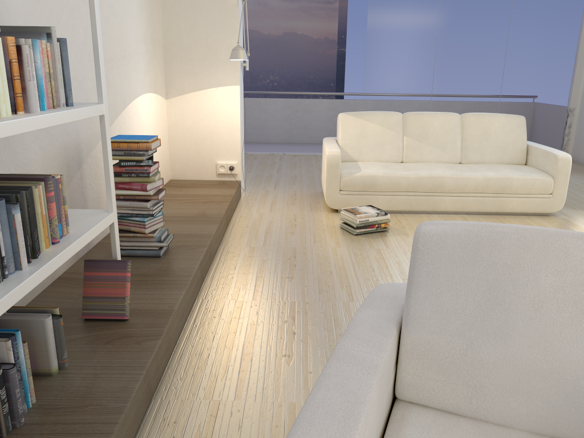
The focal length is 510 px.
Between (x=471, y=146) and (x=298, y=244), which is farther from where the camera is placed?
(x=471, y=146)

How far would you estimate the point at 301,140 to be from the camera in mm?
8652

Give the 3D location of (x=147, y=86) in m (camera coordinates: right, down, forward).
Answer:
(-1.21, -1.11, 4.26)

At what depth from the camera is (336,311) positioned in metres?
2.72

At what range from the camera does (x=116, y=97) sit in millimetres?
3518

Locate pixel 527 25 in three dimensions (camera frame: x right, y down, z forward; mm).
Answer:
(3291, -2701, 7076)

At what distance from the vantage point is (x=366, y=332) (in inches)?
52.5

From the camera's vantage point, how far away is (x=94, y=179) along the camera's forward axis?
10.3 feet

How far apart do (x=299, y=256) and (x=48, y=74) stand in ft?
6.95

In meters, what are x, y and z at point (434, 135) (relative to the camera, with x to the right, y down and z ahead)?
(1.40, -0.82, 4.96)

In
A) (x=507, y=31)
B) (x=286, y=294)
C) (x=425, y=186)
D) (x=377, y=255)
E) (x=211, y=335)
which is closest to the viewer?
(x=211, y=335)

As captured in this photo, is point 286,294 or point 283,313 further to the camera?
point 286,294

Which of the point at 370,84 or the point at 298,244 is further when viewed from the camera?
the point at 370,84

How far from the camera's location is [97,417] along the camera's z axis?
1.62 metres

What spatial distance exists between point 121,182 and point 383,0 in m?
5.45

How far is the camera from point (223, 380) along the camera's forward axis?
6.89 ft

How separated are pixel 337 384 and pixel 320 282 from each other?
1.97 m

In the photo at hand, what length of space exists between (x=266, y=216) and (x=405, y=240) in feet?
4.11

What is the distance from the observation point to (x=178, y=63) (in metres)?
4.77

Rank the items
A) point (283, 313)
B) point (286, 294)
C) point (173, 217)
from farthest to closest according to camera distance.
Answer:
1. point (173, 217)
2. point (286, 294)
3. point (283, 313)

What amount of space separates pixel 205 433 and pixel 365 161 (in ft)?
11.8

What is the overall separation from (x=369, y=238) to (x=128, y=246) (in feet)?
5.94

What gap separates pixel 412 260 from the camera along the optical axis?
1.38 metres
